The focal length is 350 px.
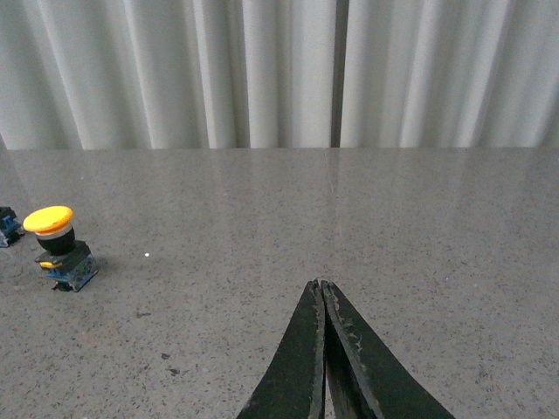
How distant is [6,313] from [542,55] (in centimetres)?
84.8

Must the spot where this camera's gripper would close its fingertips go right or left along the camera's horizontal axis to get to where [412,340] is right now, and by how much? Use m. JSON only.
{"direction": "right", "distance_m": 0.100}

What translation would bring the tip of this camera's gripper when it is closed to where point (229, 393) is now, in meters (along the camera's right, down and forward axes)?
(-0.044, 0.105, 0.144)

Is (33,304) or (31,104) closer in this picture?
(33,304)

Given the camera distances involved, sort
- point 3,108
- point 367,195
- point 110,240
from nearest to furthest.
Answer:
point 110,240 → point 367,195 → point 3,108

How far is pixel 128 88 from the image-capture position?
0.668 meters

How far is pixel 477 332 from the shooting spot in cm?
28.8

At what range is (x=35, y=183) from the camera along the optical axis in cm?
54.6

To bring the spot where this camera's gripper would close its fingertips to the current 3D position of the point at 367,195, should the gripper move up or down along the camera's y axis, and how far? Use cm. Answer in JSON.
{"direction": "up", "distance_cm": 4.8}

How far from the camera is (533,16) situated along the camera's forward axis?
57.9 centimetres

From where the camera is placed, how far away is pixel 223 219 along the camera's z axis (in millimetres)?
446

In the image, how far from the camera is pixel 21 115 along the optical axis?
0.665 meters

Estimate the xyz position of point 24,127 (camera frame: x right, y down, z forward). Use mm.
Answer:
(-501, -169, 676)

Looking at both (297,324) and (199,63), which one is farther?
(199,63)

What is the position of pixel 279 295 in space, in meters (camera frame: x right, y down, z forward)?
(0.000, 0.077, 0.327)

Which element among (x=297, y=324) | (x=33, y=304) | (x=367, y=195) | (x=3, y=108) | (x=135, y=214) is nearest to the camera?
(x=297, y=324)

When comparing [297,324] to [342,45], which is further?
[342,45]

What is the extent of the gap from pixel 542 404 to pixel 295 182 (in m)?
0.387

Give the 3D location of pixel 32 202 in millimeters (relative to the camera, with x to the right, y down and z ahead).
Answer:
(-353, -17, 492)

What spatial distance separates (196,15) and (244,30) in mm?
82

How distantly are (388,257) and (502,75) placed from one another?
0.493 meters

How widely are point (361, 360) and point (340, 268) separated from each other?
297 millimetres

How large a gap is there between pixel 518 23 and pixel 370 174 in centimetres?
36.9

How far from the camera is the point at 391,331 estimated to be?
29.0cm

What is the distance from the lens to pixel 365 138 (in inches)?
27.10

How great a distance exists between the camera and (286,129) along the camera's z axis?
2.288 feet

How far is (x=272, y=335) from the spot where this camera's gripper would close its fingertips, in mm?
203
